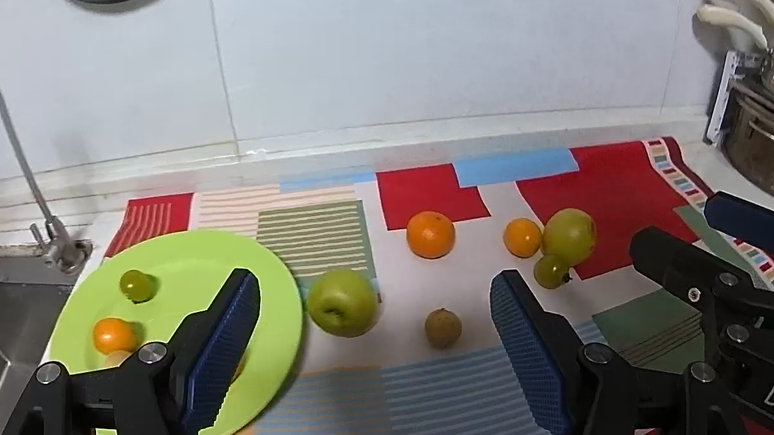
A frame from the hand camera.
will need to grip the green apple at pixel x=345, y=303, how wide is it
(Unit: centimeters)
5.1

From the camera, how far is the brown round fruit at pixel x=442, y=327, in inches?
9.8

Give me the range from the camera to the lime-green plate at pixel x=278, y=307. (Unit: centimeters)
27.2

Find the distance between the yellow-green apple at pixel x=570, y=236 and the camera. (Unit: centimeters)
29.3

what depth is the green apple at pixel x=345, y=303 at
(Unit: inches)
9.8

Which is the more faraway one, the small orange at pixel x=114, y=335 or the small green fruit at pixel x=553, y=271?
small green fruit

